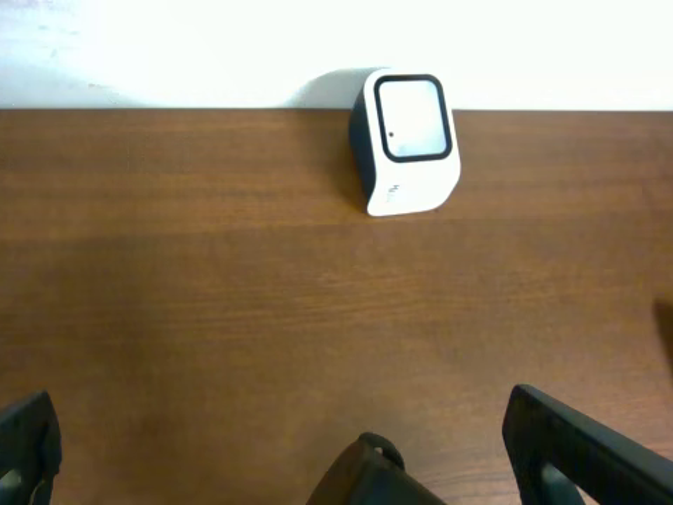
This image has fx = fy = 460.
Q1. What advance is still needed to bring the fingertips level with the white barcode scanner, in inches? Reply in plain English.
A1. The axial distance from the jaws to the white barcode scanner is 14.7 inches.

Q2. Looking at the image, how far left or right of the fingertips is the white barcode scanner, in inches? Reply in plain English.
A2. Relative to the jaws, the side-to-side position of the white barcode scanner is 4.5 inches to the right.

